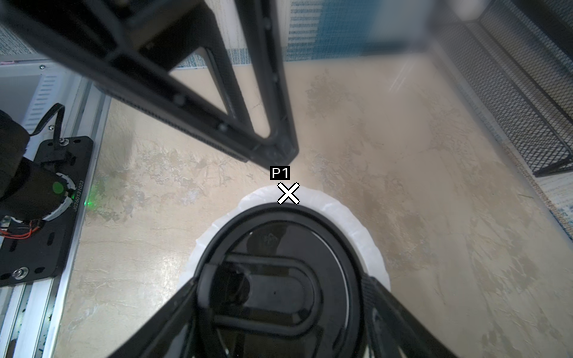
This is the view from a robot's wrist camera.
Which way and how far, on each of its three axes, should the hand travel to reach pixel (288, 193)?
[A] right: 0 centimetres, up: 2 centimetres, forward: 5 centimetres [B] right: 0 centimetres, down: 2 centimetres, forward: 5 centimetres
A
